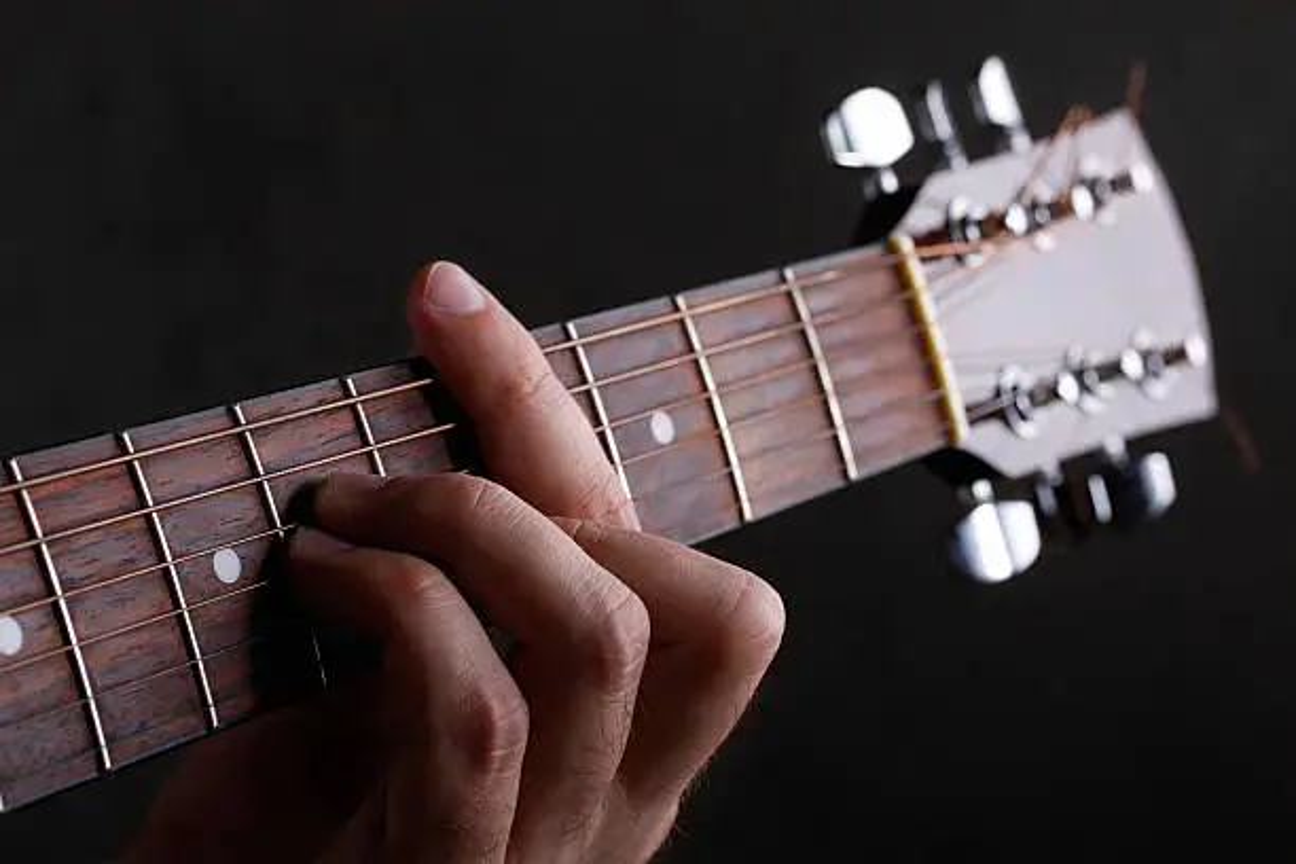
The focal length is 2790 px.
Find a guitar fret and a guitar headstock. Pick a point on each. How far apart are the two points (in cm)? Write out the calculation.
Guitar fret: pixel (174, 583), depth ≈ 46.5 cm
Guitar headstock: pixel (1055, 314), depth ≈ 60.1 cm
Gap across the image ≈ 17.4 cm
Depth gap = 60.1 - 46.5 = 13.6 cm
Distance = √(gap across the image² + depth gap²) = √(17.4² + 13.6²) = 22.1 cm
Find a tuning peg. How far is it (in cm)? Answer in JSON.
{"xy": [871, 138], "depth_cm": 57.5}
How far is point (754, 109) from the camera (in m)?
0.75
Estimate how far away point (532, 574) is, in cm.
46.6
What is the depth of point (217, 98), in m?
0.66
